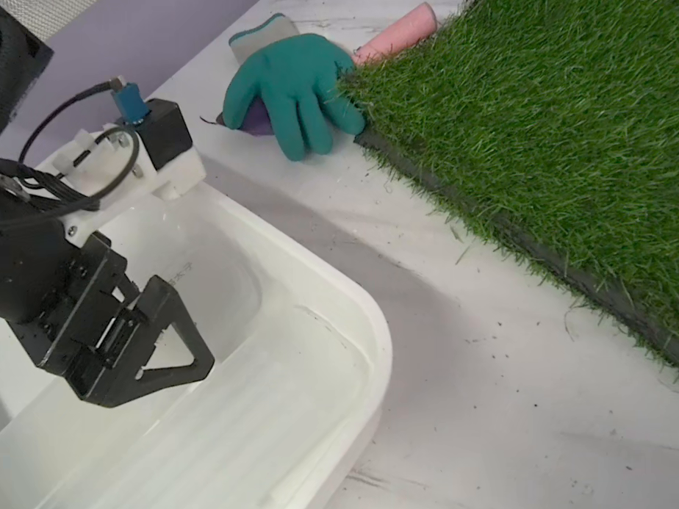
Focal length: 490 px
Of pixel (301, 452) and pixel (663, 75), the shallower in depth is pixel (301, 452).
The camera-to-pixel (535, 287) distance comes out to 33.0cm.
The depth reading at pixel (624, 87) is 37.9cm.
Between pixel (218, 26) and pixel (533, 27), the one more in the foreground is pixel (533, 27).
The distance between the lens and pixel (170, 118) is 26.9cm.
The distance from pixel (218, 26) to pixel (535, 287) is 51.5cm.
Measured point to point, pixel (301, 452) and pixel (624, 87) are 32.0cm apart.
